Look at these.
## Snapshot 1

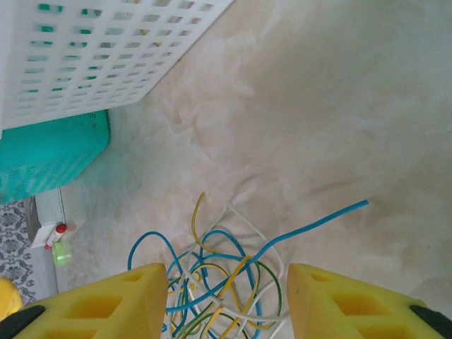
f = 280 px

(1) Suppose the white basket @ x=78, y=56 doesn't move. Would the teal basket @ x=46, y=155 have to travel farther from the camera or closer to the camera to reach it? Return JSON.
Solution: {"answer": "closer"}
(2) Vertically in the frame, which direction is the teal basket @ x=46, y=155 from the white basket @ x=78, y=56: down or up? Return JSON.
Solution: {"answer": "down"}
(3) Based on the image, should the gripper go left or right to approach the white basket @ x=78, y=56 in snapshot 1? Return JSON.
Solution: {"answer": "left"}
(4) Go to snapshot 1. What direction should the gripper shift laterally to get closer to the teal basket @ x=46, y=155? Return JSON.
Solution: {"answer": "left"}
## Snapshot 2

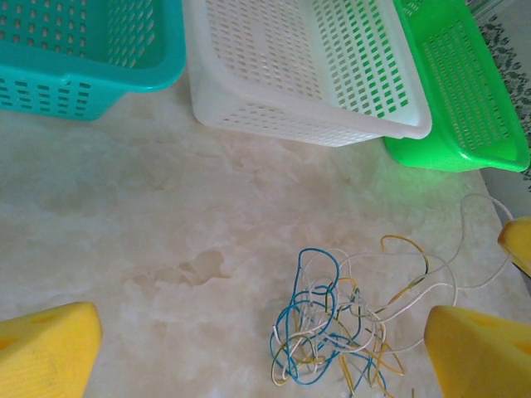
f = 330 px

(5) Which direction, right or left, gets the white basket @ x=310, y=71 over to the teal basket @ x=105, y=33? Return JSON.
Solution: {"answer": "left"}
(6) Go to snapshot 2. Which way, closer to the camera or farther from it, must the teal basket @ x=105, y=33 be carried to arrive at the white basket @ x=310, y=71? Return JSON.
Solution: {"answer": "farther"}
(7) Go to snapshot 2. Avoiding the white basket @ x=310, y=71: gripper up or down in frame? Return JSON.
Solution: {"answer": "down"}
